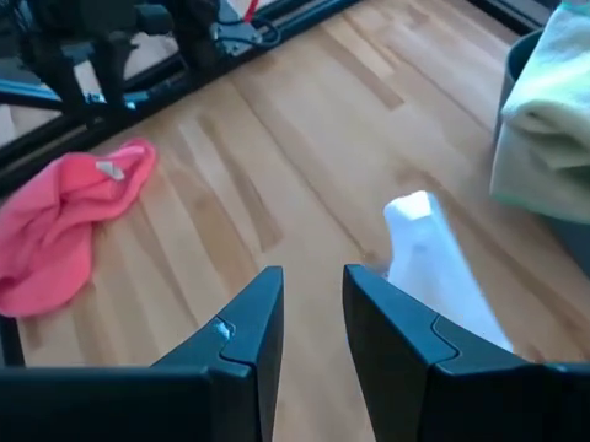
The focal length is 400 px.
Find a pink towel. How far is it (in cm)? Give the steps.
Location: (82, 190)
Opposite edges: (3, 315), (94, 156)
Span in pixels = sqrt((94 - 3)**2 + (315 - 156)**2) = 183 px
True span ~ 20.7 cm
Distance from the camera = focal length * true span / span in pixels = 400 * 20.7 / 183 = 45.2 cm
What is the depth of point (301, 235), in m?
0.45
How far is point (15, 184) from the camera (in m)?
0.56
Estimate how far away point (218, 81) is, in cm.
58.8
